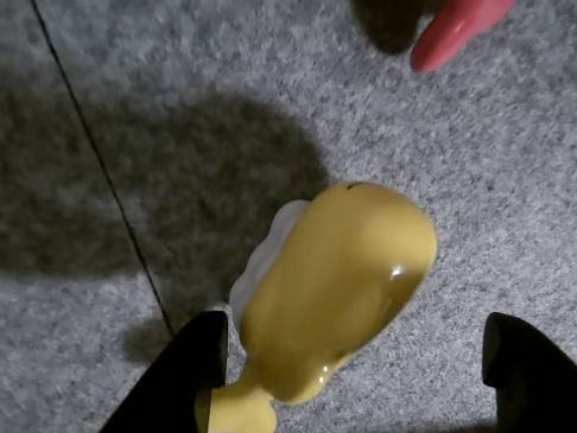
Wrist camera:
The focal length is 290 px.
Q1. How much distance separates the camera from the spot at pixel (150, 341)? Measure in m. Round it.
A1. approx. 0.15 metres

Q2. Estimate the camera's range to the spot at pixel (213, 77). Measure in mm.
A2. approx. 114 millimetres

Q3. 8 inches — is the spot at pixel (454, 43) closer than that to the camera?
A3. yes

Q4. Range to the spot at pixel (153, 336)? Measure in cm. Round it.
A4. approx. 15 centimetres

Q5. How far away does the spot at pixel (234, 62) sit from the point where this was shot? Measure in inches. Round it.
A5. approx. 4 inches

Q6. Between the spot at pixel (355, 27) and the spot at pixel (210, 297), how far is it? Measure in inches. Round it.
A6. approx. 5 inches

